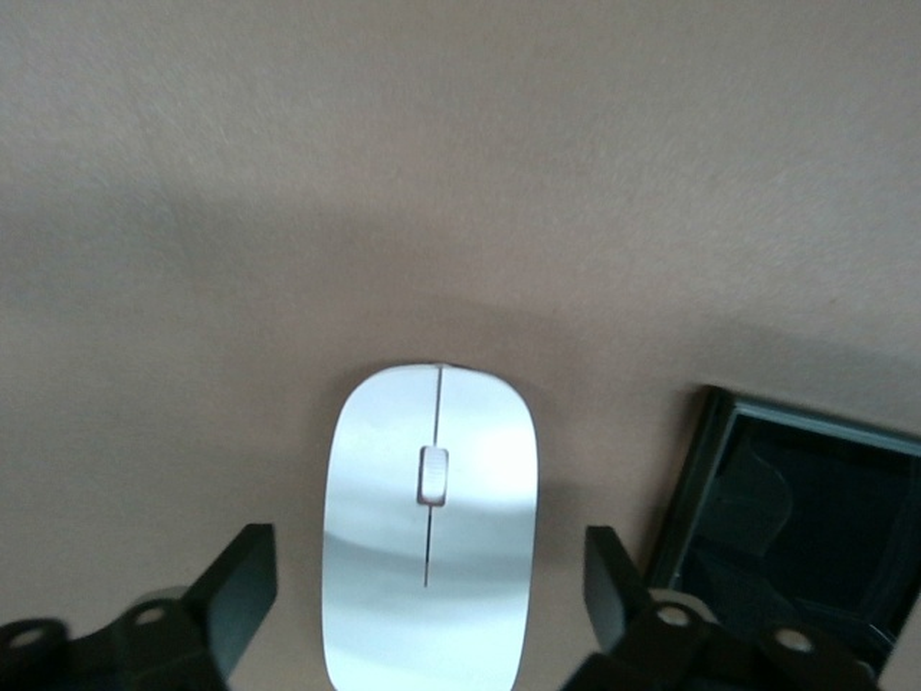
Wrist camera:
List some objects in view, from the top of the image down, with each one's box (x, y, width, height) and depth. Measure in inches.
- white computer mouse: [322, 364, 216, 327]; 5.6 in
- black glass tray: [646, 389, 275, 283]; 6.0 in

